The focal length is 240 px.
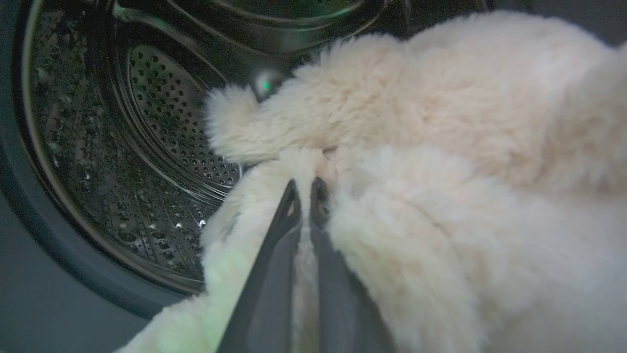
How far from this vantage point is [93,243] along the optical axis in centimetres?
16.5

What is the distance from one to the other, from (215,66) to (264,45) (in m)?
0.089

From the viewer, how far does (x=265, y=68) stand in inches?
15.89

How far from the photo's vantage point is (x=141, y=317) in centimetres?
17.0

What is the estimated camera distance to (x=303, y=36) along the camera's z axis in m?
0.383

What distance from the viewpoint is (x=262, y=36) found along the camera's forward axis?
1.238 ft

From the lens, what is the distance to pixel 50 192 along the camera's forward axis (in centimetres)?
14.0

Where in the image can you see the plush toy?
(441,123)

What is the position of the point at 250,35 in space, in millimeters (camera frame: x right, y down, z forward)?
(-95, -213, 375)

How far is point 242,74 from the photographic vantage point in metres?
0.404

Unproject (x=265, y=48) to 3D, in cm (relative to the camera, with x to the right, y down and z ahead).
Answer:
(-7.3, -19.8, 38.9)

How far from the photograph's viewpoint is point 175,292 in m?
0.204

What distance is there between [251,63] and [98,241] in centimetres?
32.9
